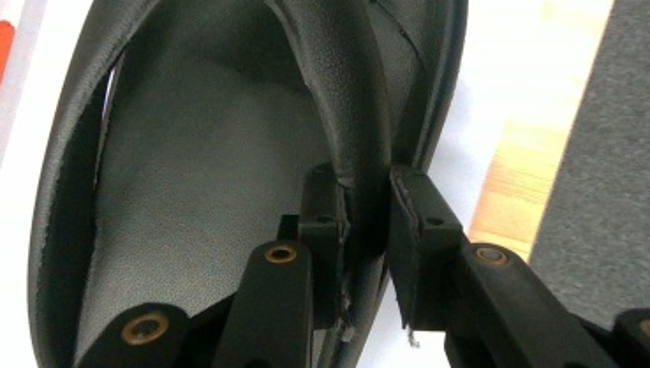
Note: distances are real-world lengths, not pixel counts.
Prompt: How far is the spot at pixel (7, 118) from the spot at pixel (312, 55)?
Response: about 7.0 inches

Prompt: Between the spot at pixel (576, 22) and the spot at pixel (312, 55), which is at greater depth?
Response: the spot at pixel (576, 22)

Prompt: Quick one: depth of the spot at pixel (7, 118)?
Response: about 7.2 inches

